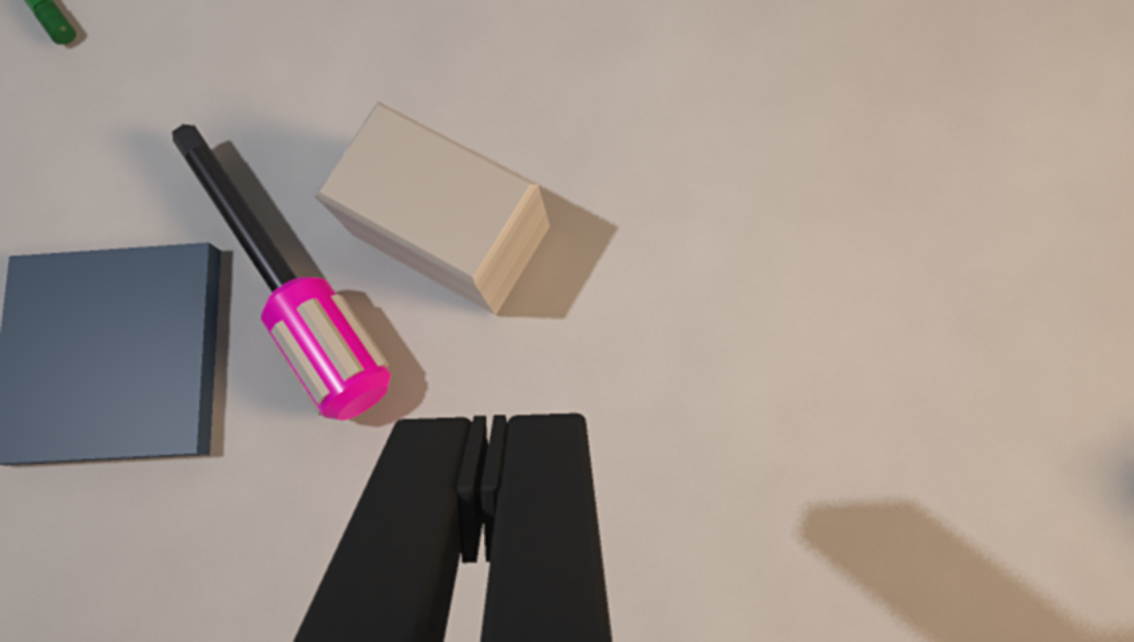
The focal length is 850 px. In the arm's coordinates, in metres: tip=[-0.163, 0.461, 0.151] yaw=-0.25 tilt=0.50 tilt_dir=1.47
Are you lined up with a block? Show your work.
Block: pixel (436, 206)
Going straight down, the gripper lands at: (561, 483)
Offset right in the picture ≈ -0.029 m
Offset up in the picture ≈ 0.073 m
Picture right, in the arm's axes = (cos(yaw), sin(yaw)) = (cos(-0.25), sin(-0.25)) = (0.969, -0.247)
Picture up, in the arm's axes = (-sin(yaw), cos(yaw)) = (0.247, 0.969)
Move = offset right × picture right + offset up × picture up = -0.029 × (0.969, -0.247) + 0.073 × (0.247, 0.969) = (-0.010, 0.078) m
New position = tip + move = (-0.163, 0.461) + (-0.010, 0.078) = (-0.173, 0.539) m
Length of the move = √((-0.010)² + 0.078²) = 0.079 m
Lined up (within 0.02 m)? 0.079 ≥ 0.02, so no
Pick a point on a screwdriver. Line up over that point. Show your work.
Screwdriver: pixel (297, 305)
Going straight down, the gripper lands at: (561, 483)
Offset right in the picture ≈ -0.071 m
Offset up in the picture ≈ 0.051 m
Picture right, in the arm's axes = (cos(yaw), sin(yaw)) = (cos(-0.25), sin(-0.25)) = (0.969, -0.247)
Picture up, in the arm's axes = (-sin(yaw), cos(yaw)) = (0.247, 0.969)
Move = offset right × picture right + offset up × picture up = -0.071 × (0.969, -0.247) + 0.051 × (0.247, 0.969) = (-0.056, 0.067) m
New position = tip + move = (-0.163, 0.461) + (-0.056, 0.067) = (-0.219, 0.528) m
Length of the move = √((-0.056)² + 0.067²) = 0.087 m
Lined up before moving (within 0.02 m)? 0.087 ≥ 0.02, so no
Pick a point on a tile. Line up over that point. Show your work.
Tile: pixel (108, 355)
Going straight down, the gripper lands at: (561, 483)
Offset right in the picture ≈ -0.135 m
Offset up in the picture ≈ 0.043 m
Picture right, in the arm's axes = (cos(yaw), sin(yaw)) = (cos(-0.25), sin(-0.25)) = (0.969, -0.247)
Picture up, in the arm's axes = (-sin(yaw), cos(yaw)) = (0.247, 0.969)
Move = offset right × picture right + offset up × picture up = -0.135 × (0.969, -0.247) + 0.043 × (0.247, 0.969) = (-0.120, 0.075) m
New position = tip + move = (-0.163, 0.461) + (-0.120, 0.075) = (-0.283, 0.536) m
Length of the move = √((-0.120)² + 0.075²) = 0.142 m
Lined up before moving (within 0.02 m)? 0.142 ≥ 0.02, so no
